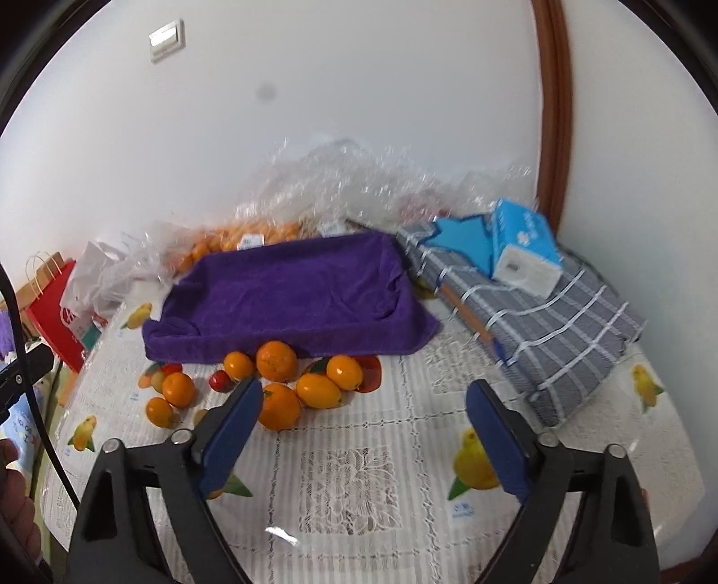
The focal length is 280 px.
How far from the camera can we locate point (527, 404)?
0.731 feet

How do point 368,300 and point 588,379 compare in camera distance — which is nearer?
point 588,379

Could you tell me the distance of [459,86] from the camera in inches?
15.55

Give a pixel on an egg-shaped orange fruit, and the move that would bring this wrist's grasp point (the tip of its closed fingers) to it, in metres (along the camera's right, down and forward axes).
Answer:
(317,392), offset (-0.043, 0.041, 0.107)

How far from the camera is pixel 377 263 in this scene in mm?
403

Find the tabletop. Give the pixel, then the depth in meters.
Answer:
(359,472), 0.197 meters

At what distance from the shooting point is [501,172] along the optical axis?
1.618 ft

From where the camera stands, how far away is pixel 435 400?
24.4 centimetres

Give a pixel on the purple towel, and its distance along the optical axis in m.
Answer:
[287,288], 0.390 m

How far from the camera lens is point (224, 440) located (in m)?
0.07

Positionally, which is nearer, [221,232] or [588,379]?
[588,379]

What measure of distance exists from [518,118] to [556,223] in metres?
0.26

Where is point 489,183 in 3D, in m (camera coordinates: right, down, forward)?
(0.261, -0.256, 0.496)

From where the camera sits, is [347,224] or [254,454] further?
[347,224]

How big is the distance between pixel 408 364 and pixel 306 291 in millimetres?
180

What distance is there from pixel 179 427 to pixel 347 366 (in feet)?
0.66

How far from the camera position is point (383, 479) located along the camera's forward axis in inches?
7.51

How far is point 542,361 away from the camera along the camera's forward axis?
0.710 ft

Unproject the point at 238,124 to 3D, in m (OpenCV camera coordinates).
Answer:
(-0.251, -0.362, 0.421)

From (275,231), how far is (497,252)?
37.3cm
